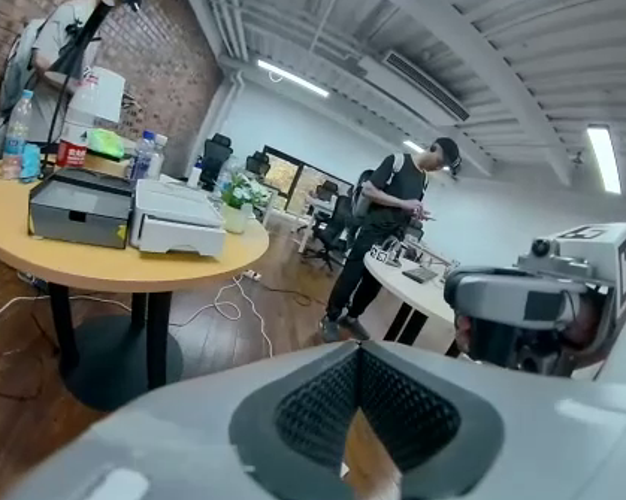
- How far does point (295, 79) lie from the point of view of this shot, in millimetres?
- ~2865 mm
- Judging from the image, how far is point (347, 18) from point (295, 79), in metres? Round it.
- ~1.30 m
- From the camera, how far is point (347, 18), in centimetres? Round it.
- ~173 cm
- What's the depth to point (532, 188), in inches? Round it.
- ~102 in
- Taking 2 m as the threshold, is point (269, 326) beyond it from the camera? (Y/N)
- N
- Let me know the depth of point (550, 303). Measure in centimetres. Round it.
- ~9 cm
